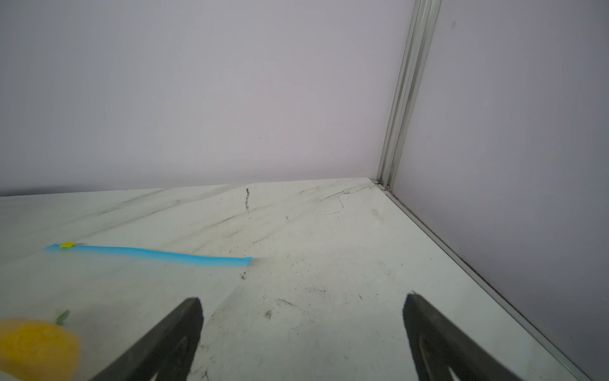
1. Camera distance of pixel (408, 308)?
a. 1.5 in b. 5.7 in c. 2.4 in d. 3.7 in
d
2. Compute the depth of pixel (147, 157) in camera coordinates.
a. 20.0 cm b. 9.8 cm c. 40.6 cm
c
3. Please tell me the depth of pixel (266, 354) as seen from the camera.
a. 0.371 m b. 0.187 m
b
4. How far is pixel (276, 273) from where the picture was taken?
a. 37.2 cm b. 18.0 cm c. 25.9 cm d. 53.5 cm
c
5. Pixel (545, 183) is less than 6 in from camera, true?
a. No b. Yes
a
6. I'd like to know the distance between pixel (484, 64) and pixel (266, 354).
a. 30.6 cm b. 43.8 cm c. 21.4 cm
b
